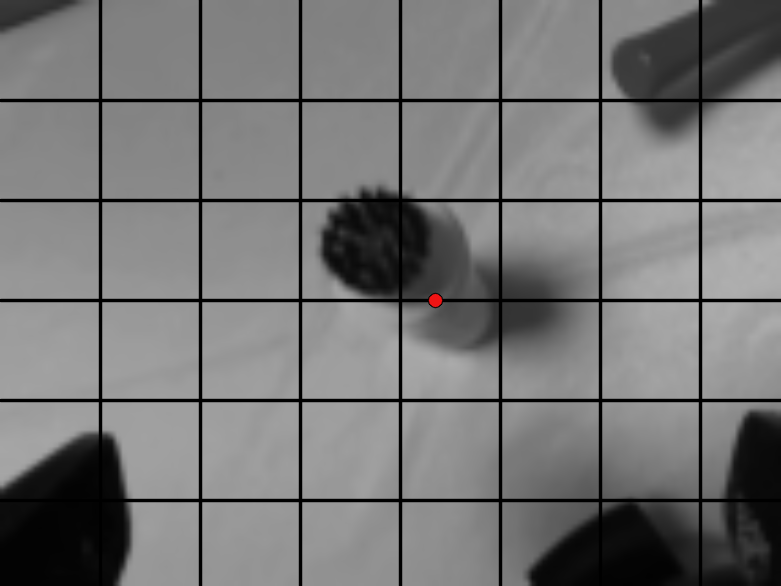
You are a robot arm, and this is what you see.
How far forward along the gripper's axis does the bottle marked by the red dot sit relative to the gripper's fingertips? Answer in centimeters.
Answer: 7.5 cm
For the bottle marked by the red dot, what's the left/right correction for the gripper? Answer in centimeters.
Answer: 0.7 cm right
